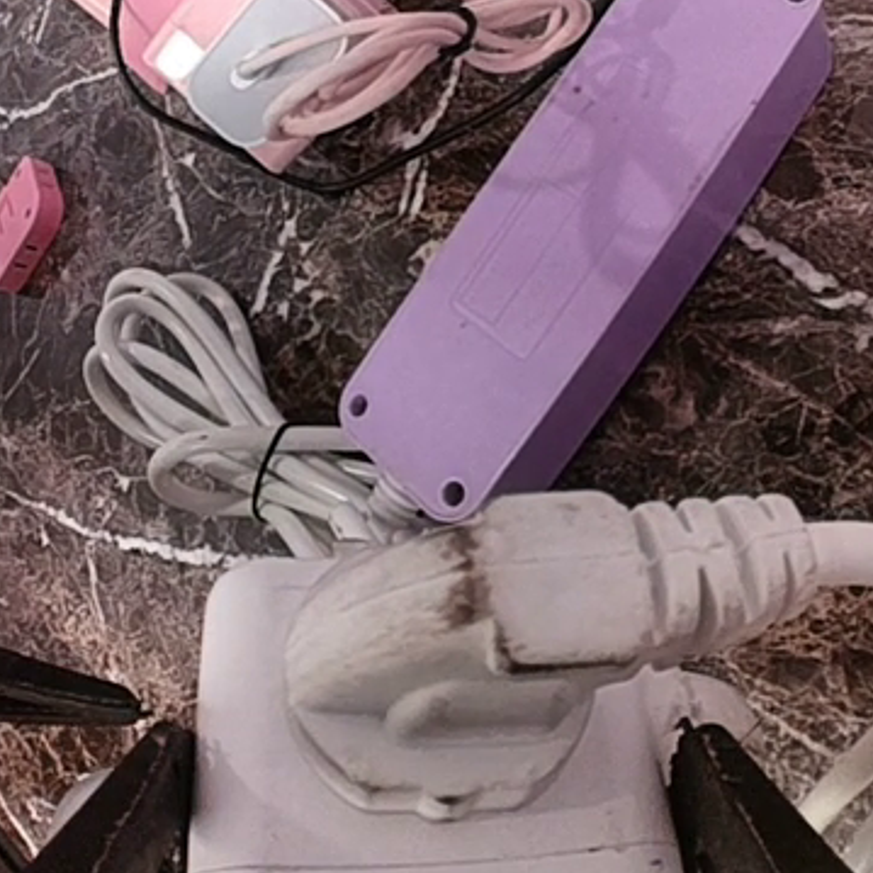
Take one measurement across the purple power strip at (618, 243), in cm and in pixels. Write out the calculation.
True size: about 5.6 cm
Opposite edges: (501, 161), (686, 291)
Size in the image = sqrt((686 - 501)^2 + (291 - 161)^2) = 226 px
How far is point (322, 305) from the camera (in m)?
0.28
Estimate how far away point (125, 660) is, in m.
0.31
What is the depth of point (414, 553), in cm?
7.7
